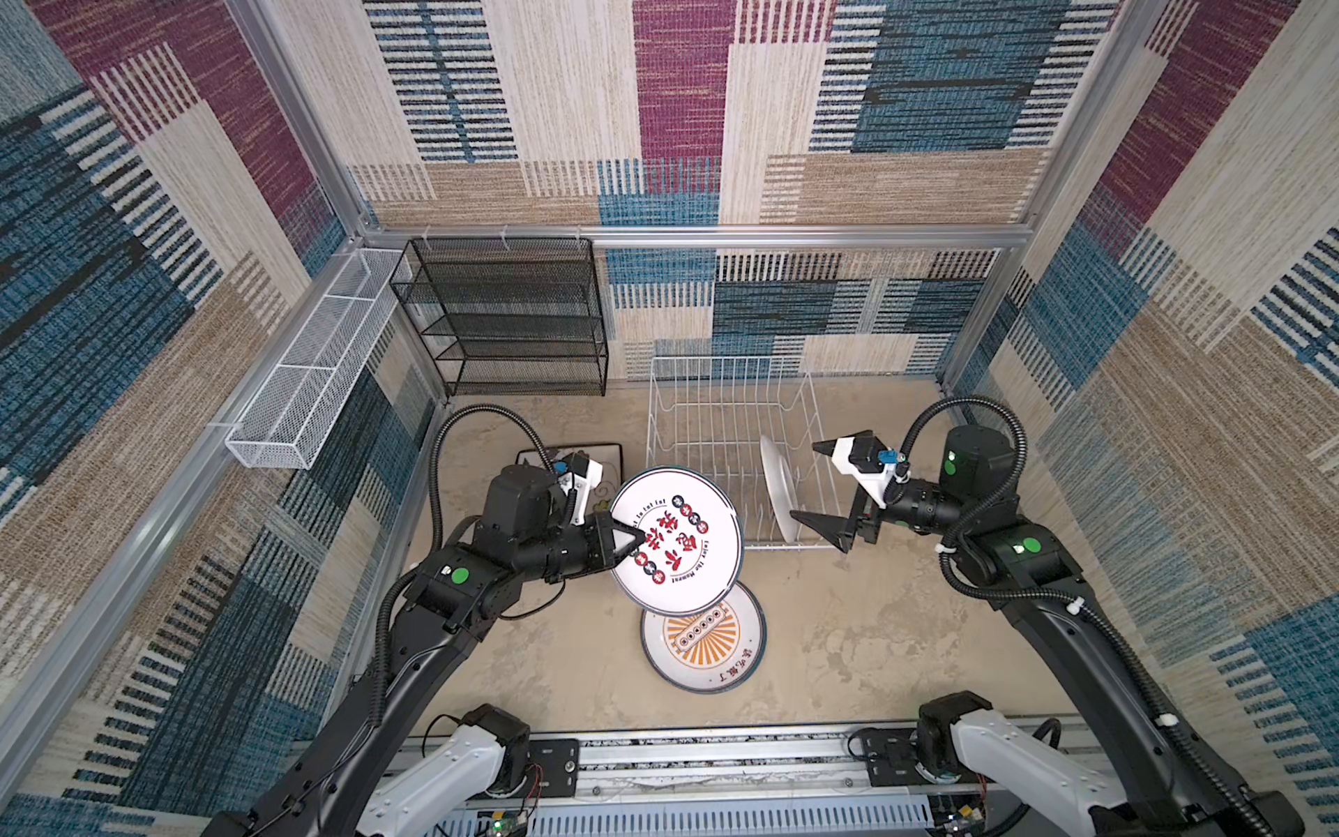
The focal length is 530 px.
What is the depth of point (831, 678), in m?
0.82
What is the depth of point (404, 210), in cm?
92.8
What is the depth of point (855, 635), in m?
0.87
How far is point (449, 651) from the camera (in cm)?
45.8
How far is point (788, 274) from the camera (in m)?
1.06
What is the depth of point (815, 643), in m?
0.86
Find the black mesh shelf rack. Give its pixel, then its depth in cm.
(498, 317), 111.7 cm
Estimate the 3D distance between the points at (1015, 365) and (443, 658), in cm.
109.1
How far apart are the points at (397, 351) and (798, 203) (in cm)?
83.9
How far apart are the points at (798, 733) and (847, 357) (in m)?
0.80
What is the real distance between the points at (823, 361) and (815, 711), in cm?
74.8
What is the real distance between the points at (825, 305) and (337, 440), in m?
0.96
